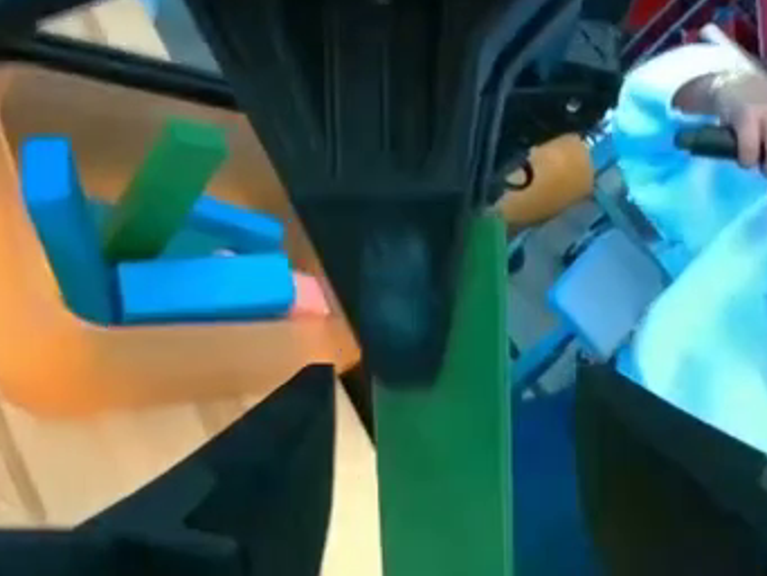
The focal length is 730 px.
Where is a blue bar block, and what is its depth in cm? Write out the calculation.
Location: (212, 289)
Endpoints: (119, 294), (294, 284)
Size in pixels = sqrt((294 - 119)^2 + (294 - 284)^2) = 175 px
True size ≈ 7.4 cm
Distance from the camera = focal length * true size / size in pixels = 730 * 7.4 / 175 = 30.9 cm
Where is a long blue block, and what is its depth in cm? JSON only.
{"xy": [253, 232], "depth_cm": 37.6}
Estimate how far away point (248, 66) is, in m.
0.112
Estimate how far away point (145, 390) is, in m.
0.285
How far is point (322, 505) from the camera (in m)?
0.092
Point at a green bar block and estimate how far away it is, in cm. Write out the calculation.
Location: (441, 424)
Endpoints: (376, 418), (509, 414)
Size in pixels = sqrt((509 - 376)^2 + (418 - 414)^2) = 133 px
True size ≈ 2.4 cm
Distance from the camera = focal length * true size / size in pixels = 730 * 2.4 / 133 = 13.2 cm
